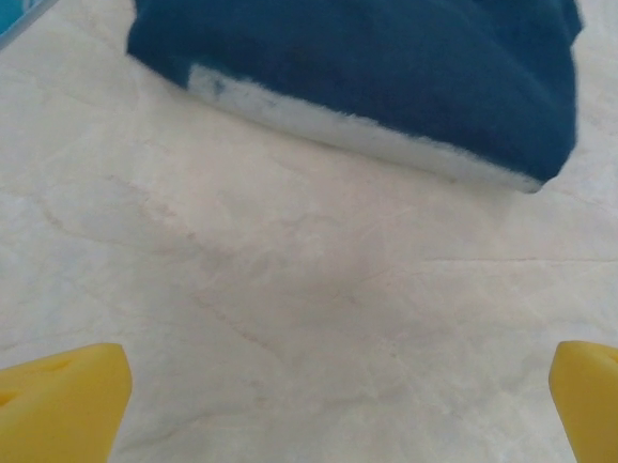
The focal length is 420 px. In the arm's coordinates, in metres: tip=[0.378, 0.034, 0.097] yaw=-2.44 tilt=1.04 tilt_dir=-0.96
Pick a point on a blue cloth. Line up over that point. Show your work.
Blue cloth: pixel (438, 45)
Spot straight below the gripper: (309, 412)
Offset right in the image ≈ 0.051 m
Offset up in the image ≈ 0.147 m
Image right, in the arm's axes = (cos(yaw), sin(yaw)) = (cos(-2.44), sin(-2.44)) = (-0.764, -0.645)
Image up, in the arm's axes = (-sin(yaw), cos(yaw)) = (0.645, -0.764)
Move = offset right × image right + offset up × image up = 0.051 × (-0.764, -0.645) + 0.147 × (0.645, -0.764) = (0.056, -0.145) m
New position = tip + move = (0.378, 0.034) + (0.056, -0.145) = (0.434, -0.111) m
Distance to move = √(0.056² + (-0.145)²) = 0.155 m
Lined up to begin with (within 0.02 m)? 0.155 ≥ 0.02, so no
